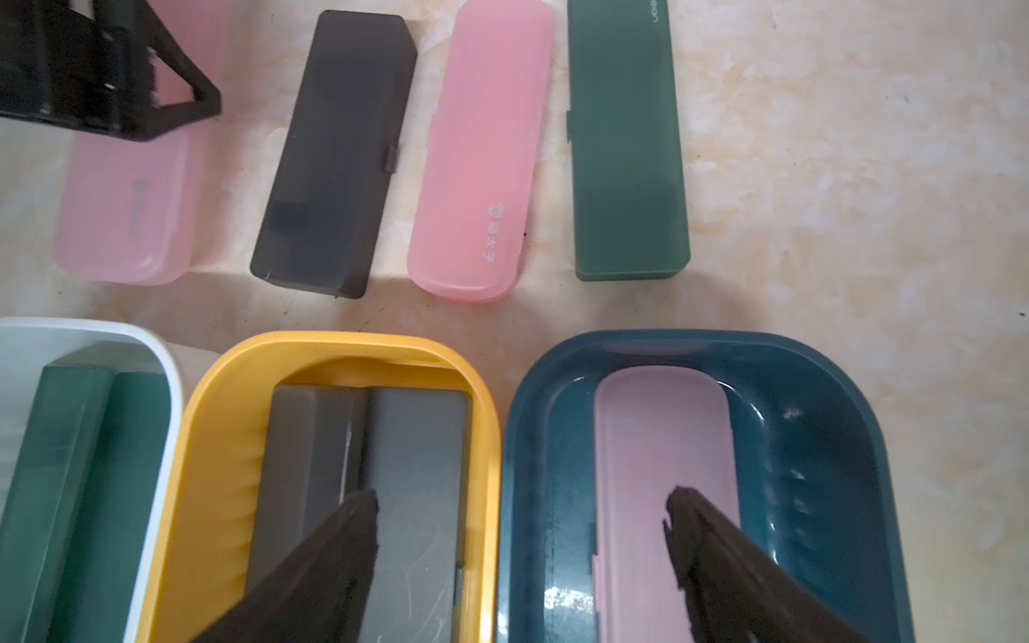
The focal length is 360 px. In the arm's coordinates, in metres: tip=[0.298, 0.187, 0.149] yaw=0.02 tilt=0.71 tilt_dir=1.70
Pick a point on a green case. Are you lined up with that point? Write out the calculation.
Green case: at (623, 117)
Going straight down, the gripper lands at: (545, 462)
Offset right in the picture: about 0.054 m
Offset up in the picture: about 0.210 m
Picture right, in the arm's axes = (cos(yaw), sin(yaw)) = (cos(0.02), sin(0.02)) = (1.000, 0.020)
Picture up, in the arm's axes = (-sin(yaw), cos(yaw)) = (-0.020, 1.000)
Move = offset right * picture right + offset up * picture up = 0.054 * (1.000, 0.020) + 0.210 * (-0.020, 1.000) = (0.050, 0.211) m
New position = tip + move = (0.298, 0.187) + (0.050, 0.211) = (0.348, 0.398) m
Length of the move = sqrt(0.050^2 + 0.211^2) = 0.217 m
Lined up (within 0.02 m)? 0.217 >= 0.02, so no
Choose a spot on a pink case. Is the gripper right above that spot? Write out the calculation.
Pink case: at (487, 121)
Going straight down, the gripper lands at: (545, 462)
Offset right in the picture: about -0.040 m
Offset up in the picture: about 0.218 m
Picture right, in the arm's axes = (cos(yaw), sin(yaw)) = (cos(0.02), sin(0.02)) = (1.000, 0.020)
Picture up, in the arm's axes = (-sin(yaw), cos(yaw)) = (-0.020, 1.000)
Move = offset right * picture right + offset up * picture up = -0.040 * (1.000, 0.020) + 0.218 * (-0.020, 1.000) = (-0.044, 0.217) m
New position = tip + move = (0.298, 0.187) + (-0.044, 0.217) = (0.254, 0.404) m
Length of the move = sqrt((-0.044)^2 + 0.217^2) = 0.221 m
Lined up (within 0.02 m)? 0.221 >= 0.02, so no
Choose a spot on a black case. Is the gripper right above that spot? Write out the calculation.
Black case: at (323, 215)
Going straight down, the gripper lands at: (545, 462)
Offset right in the picture: about -0.151 m
Offset up in the picture: about 0.149 m
Picture right, in the arm's axes = (cos(yaw), sin(yaw)) = (cos(0.02), sin(0.02)) = (1.000, 0.020)
Picture up, in the arm's axes = (-sin(yaw), cos(yaw)) = (-0.020, 1.000)
Move = offset right * picture right + offset up * picture up = -0.151 * (1.000, 0.020) + 0.149 * (-0.020, 1.000) = (-0.154, 0.146) m
New position = tip + move = (0.298, 0.187) + (-0.154, 0.146) = (0.144, 0.333) m
Length of the move = sqrt((-0.154)^2 + 0.146^2) = 0.212 m
Lined up (within 0.02 m)? 0.212 >= 0.02, so no
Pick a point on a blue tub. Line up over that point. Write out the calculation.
Blue tub: at (812, 472)
Going straight down, the gripper lands at: (545, 462)
Offset right in the picture: about 0.138 m
Offset up in the picture: about 0.001 m
Picture right, in the arm's axes = (cos(yaw), sin(yaw)) = (cos(0.02), sin(0.02)) = (1.000, 0.020)
Picture up, in the arm's axes = (-sin(yaw), cos(yaw)) = (-0.020, 1.000)
Move = offset right * picture right + offset up * picture up = 0.138 * (1.000, 0.020) + 0.001 * (-0.020, 1.000) = (0.138, 0.004) m
New position = tip + move = (0.298, 0.187) + (0.138, 0.004) = (0.436, 0.191) m
Length of the move = sqrt(0.138^2 + 0.004^2) = 0.138 m
Lined up before moving (within 0.02 m)? 0.138 >= 0.02, so no
